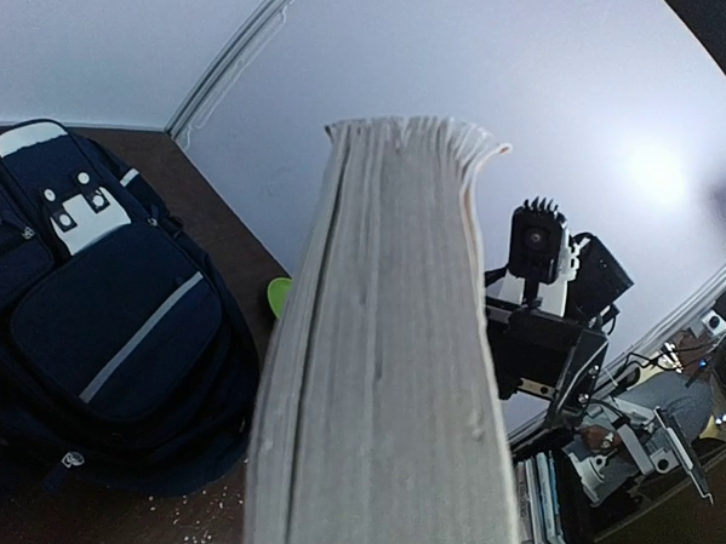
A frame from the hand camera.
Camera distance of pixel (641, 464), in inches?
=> It's 24.6 in away.
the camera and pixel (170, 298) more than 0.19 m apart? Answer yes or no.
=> yes
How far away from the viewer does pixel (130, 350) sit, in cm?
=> Approximately 31.7 cm.
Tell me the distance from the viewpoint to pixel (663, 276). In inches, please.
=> Looks like 25.5 in.
